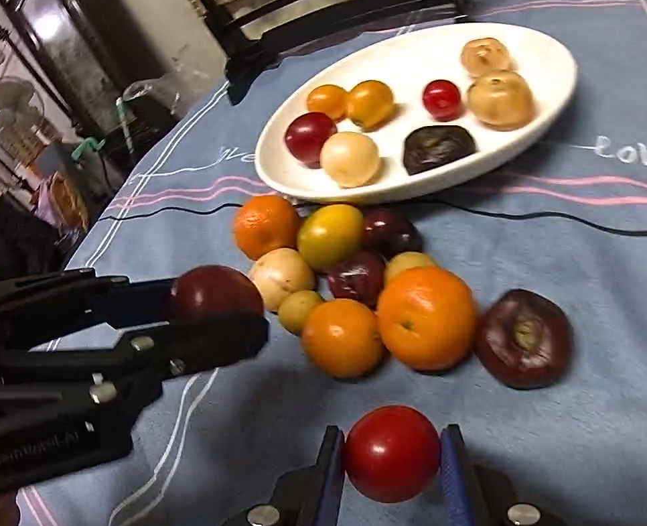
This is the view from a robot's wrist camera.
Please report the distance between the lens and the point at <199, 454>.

~21 cm

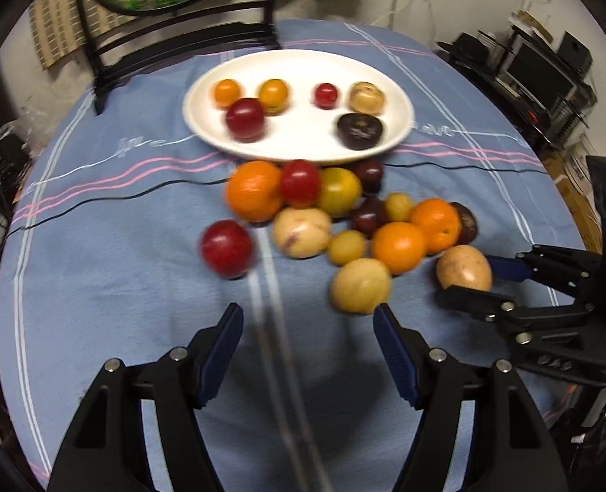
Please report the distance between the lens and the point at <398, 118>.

~23 cm

